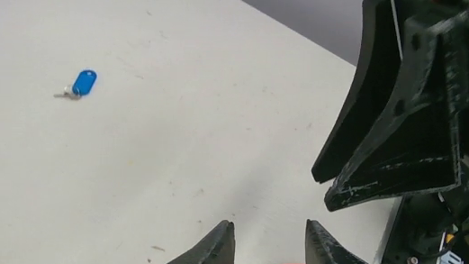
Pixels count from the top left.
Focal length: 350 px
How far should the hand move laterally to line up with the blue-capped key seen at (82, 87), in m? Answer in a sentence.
The sideways correction needed to align the end effector with the blue-capped key seen at (82, 87) is 0.257 m to the left.

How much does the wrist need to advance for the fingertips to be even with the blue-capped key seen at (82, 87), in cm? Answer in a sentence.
The blue-capped key seen at (82, 87) lies ahead of the gripper tips, along the gripper axis, by 31.4 cm.

